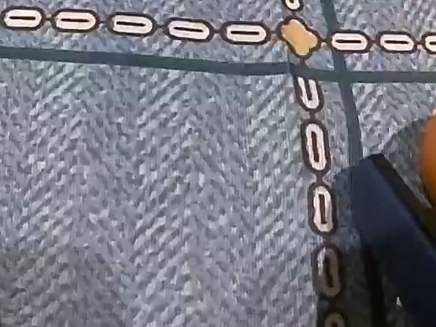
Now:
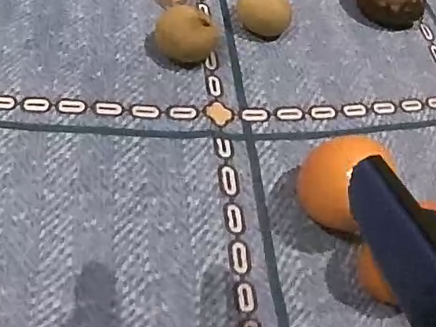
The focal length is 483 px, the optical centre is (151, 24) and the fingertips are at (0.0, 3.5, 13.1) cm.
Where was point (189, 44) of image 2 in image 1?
out of view
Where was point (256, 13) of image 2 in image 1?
out of view
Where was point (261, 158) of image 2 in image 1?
[361, 110]
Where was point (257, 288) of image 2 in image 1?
[353, 320]
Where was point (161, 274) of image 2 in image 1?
[209, 303]
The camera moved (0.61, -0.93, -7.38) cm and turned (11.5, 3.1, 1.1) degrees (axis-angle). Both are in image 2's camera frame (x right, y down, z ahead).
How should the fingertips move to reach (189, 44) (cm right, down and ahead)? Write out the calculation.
Match in image 1: out of view, so can't triangulate
Depth by eye ≈ 21.7 cm
Right of the camera = (x - centre x) × depth / focal length = (189 - 151) × 21.7 / 483 = 1.7 cm
Down from the camera = (y - centre y) × depth / focal length = (44 - 24) × 21.7 / 483 = 0.9 cm
Offset = (right, down, depth) - fingertips = (1.7, 0.9, 21.7) - (0.0, 3.5, 13.1) = (1.7, -2.6, 8.6) cm
Between the fingers? no
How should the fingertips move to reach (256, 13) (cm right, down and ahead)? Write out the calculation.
Match in image 1: out of view, so can't triangulate
Depth by eye ≈ 23.3 cm
Right of the camera = (x - centre x) × depth / focal length = (256 - 151) × 23.3 / 483 = 5.1 cm
Down from the camera = (y - centre y) × depth / focal length = (13 - 24) × 23.3 / 483 = -0.5 cm
Offset = (right, down, depth) - fingertips = (5.1, -0.5, 23.3) - (0.0, 3.5, 13.1) = (5.1, -4.0, 10.2) cm
Between the fingers? no
